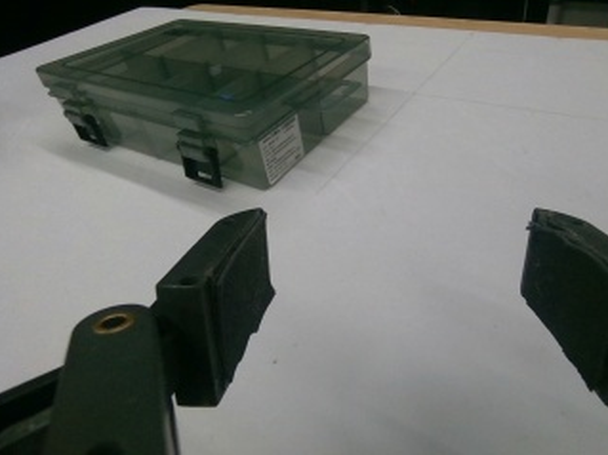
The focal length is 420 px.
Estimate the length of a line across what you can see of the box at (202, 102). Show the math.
Real size ≈ 20.6 cm
Endpoints: (50, 92), (351, 113)
Apparent size = sqrt((351 - 50)^2 + (113 - 92)^2) = 302 px
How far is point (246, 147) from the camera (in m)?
0.224
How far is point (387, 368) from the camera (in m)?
0.154
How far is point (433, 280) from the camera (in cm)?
18.3
